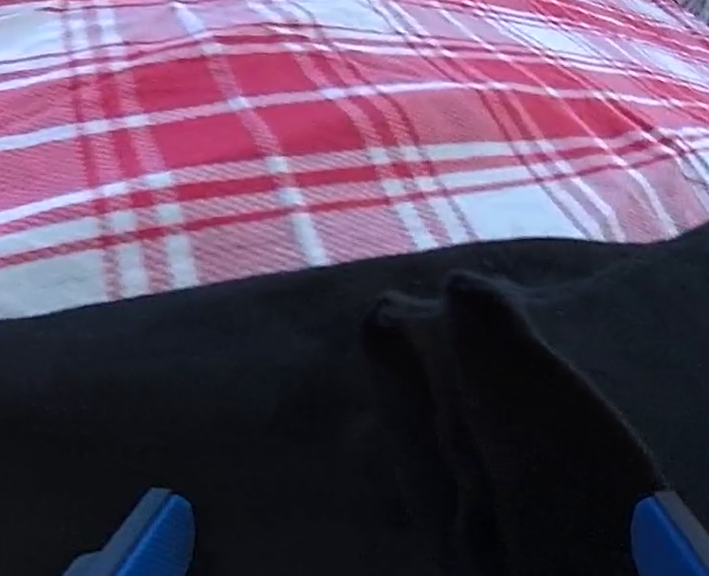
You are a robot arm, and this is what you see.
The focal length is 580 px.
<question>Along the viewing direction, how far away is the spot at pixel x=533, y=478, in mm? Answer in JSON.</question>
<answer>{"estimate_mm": 115}</answer>
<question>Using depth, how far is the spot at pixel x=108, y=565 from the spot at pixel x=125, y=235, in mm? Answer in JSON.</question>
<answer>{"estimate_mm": 101}</answer>
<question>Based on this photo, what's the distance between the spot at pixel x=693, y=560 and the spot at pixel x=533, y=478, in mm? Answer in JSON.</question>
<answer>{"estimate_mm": 45}</answer>
